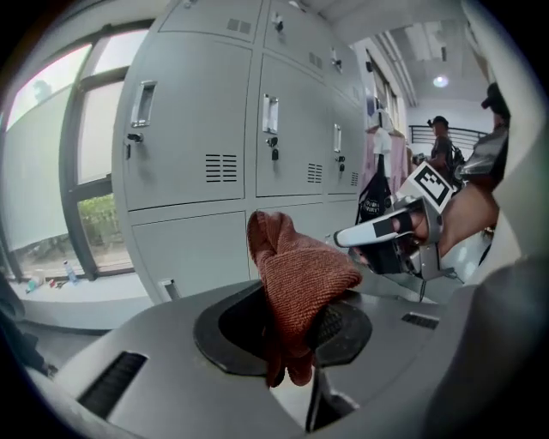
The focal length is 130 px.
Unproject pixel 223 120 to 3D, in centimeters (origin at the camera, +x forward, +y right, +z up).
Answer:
(22.4, -11.2, 20.8)

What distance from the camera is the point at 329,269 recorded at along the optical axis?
80 millimetres

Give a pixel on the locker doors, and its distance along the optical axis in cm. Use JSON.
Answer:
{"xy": [198, 129], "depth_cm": 20.5}

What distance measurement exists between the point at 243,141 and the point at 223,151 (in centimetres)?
5.1

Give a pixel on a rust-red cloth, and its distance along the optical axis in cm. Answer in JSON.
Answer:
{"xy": [296, 275], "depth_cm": 8.3}

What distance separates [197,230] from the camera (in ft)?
0.833

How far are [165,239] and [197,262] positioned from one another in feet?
0.292

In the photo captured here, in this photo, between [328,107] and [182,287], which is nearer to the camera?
[182,287]

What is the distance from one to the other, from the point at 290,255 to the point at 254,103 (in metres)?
0.342

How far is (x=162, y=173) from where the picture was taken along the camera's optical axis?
19.1 centimetres

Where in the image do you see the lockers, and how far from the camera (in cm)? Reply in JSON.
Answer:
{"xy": [346, 141], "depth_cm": 45.5}

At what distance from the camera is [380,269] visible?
15.0 cm

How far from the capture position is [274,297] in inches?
3.31

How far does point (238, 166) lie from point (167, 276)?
0.986 ft

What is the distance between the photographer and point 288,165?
338 millimetres

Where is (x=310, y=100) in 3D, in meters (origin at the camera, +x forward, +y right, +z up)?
(0.319, 0.106, 0.372)

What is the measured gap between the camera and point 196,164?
223 mm

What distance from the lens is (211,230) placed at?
0.271 m

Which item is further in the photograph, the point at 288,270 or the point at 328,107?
the point at 328,107

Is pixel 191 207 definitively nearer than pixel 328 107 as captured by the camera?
Yes
